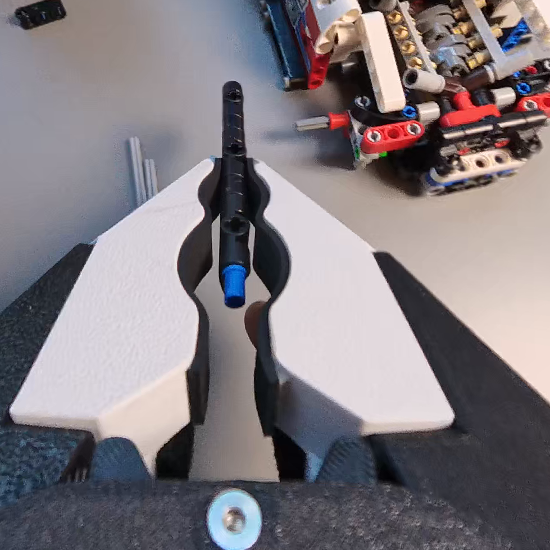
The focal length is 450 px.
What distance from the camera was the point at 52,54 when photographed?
7.86 inches

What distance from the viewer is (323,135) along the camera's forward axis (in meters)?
0.20

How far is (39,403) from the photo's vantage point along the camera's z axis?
6.6cm

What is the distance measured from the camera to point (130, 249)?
0.304ft

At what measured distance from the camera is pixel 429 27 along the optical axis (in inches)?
6.92

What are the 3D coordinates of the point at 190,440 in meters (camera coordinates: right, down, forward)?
(-0.031, 0.056, 0.168)

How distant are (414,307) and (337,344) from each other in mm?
18

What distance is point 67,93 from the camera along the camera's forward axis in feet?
0.64

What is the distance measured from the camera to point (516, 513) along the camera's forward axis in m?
0.06

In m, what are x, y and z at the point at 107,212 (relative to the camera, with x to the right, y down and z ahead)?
(-0.072, -0.028, 0.185)

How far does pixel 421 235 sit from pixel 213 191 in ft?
0.35

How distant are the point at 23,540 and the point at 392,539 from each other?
0.04 m

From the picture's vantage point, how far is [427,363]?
0.08 metres

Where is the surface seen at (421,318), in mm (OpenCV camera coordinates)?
(25, 6, 84)

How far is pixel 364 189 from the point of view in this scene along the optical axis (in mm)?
196

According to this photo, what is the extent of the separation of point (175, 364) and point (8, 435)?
0.079 ft
